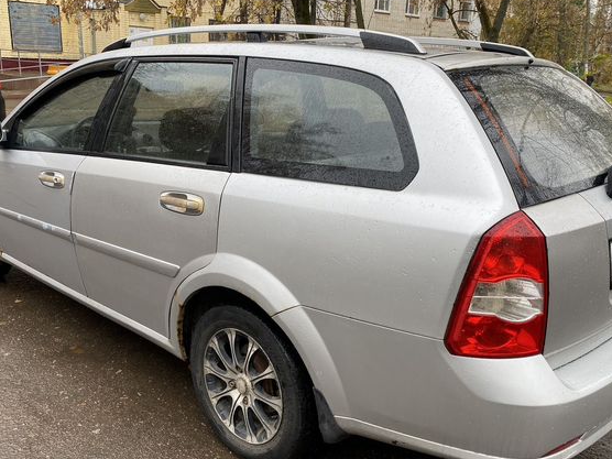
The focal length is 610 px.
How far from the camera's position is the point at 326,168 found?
2194 millimetres

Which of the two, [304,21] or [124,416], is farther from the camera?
[304,21]

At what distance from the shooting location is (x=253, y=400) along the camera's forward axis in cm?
249

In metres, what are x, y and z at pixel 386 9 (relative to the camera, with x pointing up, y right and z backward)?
(12.44, 4.58, -35.11)

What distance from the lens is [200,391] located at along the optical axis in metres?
2.72

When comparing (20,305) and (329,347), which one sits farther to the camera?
(20,305)

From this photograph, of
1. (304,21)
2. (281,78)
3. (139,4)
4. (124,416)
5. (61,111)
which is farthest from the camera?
(139,4)

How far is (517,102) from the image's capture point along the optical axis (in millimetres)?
2169

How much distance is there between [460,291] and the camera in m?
1.81

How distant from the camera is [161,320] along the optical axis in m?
2.82

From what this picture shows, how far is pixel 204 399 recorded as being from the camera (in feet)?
8.88

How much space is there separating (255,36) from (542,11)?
2341 cm

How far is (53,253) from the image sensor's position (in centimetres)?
346

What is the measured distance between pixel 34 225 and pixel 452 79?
2.54 metres

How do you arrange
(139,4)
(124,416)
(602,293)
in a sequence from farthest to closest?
(139,4) > (124,416) > (602,293)

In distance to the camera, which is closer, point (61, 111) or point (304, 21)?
point (61, 111)

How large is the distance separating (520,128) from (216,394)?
164 cm

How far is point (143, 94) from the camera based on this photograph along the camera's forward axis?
9.84 ft

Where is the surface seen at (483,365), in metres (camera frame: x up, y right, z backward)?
(-0.41, 0.53, -1.81)

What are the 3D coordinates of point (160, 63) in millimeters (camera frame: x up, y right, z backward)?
(797, -700, -2974)

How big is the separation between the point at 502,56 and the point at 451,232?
104cm

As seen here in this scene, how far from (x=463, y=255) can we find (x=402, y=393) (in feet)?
1.67

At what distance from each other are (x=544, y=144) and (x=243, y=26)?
55.8 inches
